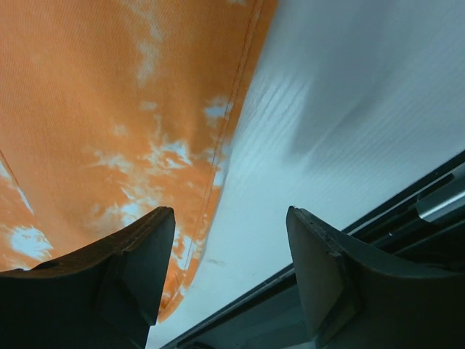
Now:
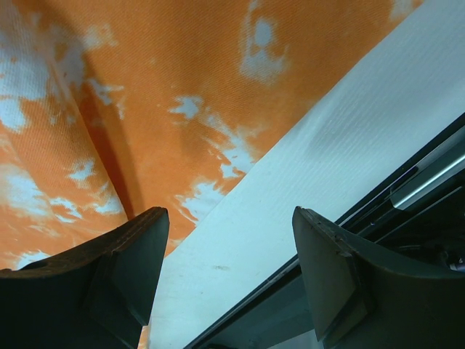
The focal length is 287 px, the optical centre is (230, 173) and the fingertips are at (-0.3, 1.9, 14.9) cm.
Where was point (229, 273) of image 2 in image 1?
[223, 268]
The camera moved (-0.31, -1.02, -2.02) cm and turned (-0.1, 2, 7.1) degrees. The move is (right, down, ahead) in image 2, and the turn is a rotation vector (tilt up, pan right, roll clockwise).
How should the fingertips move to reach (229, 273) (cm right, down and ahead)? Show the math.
Same point in image 1: (223, 268)
Lens distortion: small
Corrected for the turn = (223, 268) rotated by (0.1, -2, -7.1) degrees = (225, 268)
Disparity in y = 268 − 273 = -5 px, too small to triangulate
Depth ≈ 30.9 cm
Right of the camera = (x − centre x) × depth / focal length = (229 − 230) × 30.9 / 287 = -0.1 cm
Down from the camera = (y − centre y) × depth / focal length = (273 − 173) × 30.9 / 287 = 10.8 cm
From the fingertips = (right, down, depth) − fingertips = (-0.1, 10.8, 30.9) − (-0.3, 1.9, 14.9) = (0.2, 8.9, 16.0) cm
Would closing now pinch that exact spot? no
